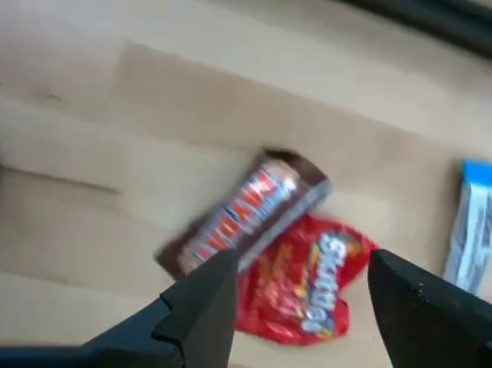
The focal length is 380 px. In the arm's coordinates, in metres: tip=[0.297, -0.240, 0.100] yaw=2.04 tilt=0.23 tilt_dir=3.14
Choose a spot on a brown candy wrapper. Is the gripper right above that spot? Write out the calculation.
Brown candy wrapper: pixel (284, 185)
Going straight down, the gripper lands at: (282, 217)
Error right in the image ≈ 0.001 m
Error up in the image ≈ 0.015 m
Image right, in the arm's axes = (cos(yaw), sin(yaw)) = (cos(2.04), sin(2.04)) = (-0.452, 0.892)
Image up, in the arm's axes = (-sin(yaw), cos(yaw)) = (-0.892, -0.452)
Move = error right × image right + error up × image up = 0.001 × (-0.452, 0.892) + 0.015 × (-0.892, -0.452) = (-0.014, -0.006) m
Goal = tip + move = (0.297, -0.240) + (-0.014, -0.006) = (0.283, -0.246) m
Length of the move = √((-0.014)² + (-0.006)²) = 0.015 m
Lined up (within 0.02 m)? 0.015 < 0.02, so yes
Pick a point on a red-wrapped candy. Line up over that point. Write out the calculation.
Red-wrapped candy: pixel (294, 313)
Going straight down, the gripper lands at: (282, 217)
Error right in the image ≈ 0.009 m
Error up in the image ≈ -0.058 m
Image right, in the arm's axes = (cos(yaw), sin(yaw)) = (cos(2.04), sin(2.04)) = (-0.452, 0.892)
Image up, in the arm's axes = (-sin(yaw), cos(yaw)) = (-0.892, -0.452)
Move = error right × image right + error up × image up = 0.009 × (-0.452, 0.892) + (-0.058) × (-0.892, -0.452) = (0.048, 0.034) m
Goal = tip + move = (0.297, -0.240) + (0.048, 0.034) = (0.345, -0.206) m
Length of the move = √(0.048² + 0.034²) = 0.059 m
Lined up before moving (within 0.02 m)? 0.059 ≥ 0.02, so no
